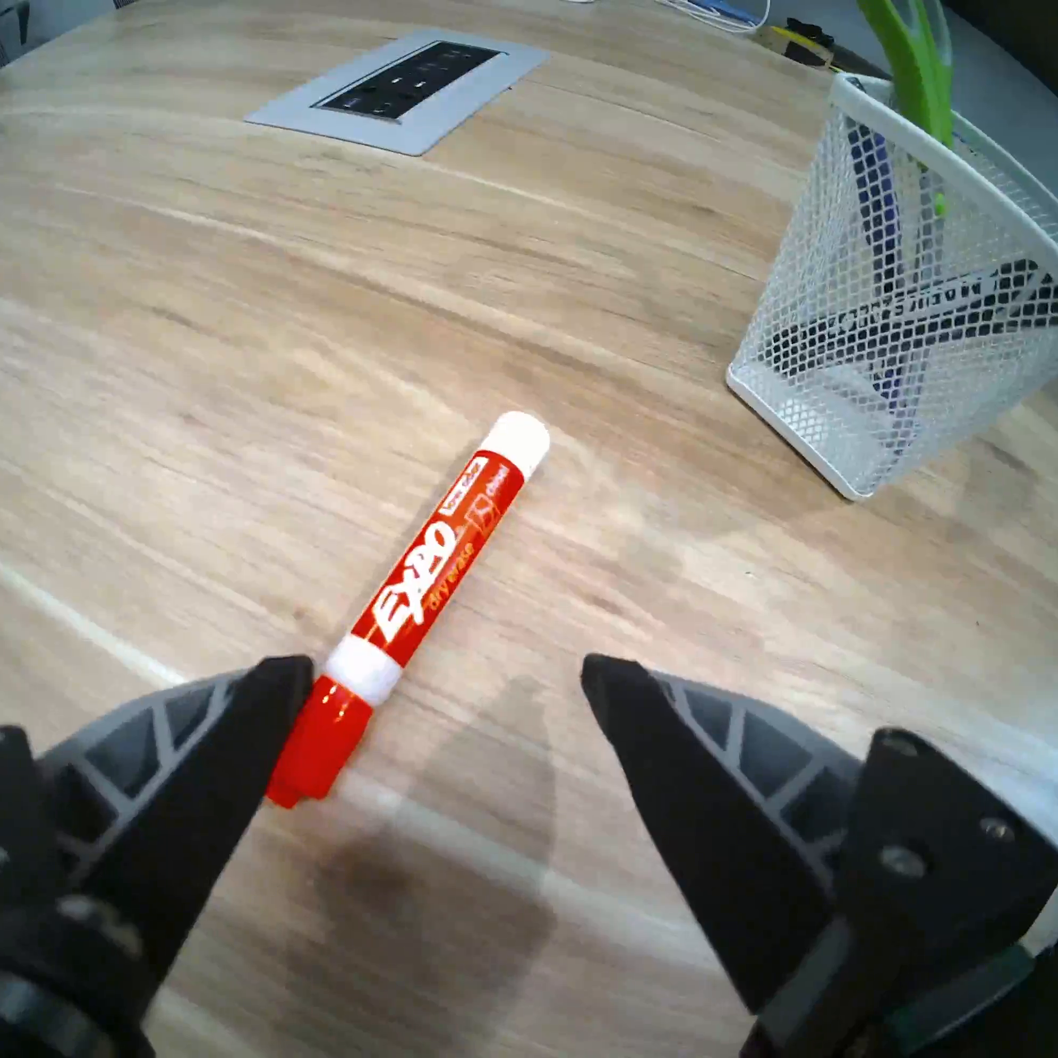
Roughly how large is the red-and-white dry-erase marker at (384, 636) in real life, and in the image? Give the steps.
Real span ≈ 12.2 cm
Endpoints: (277, 804), (527, 414)
Span in the image = √((527 - 277)² + (804 - 414)²) = 463 px
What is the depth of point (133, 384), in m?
0.173
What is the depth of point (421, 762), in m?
0.124
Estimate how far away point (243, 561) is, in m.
0.145
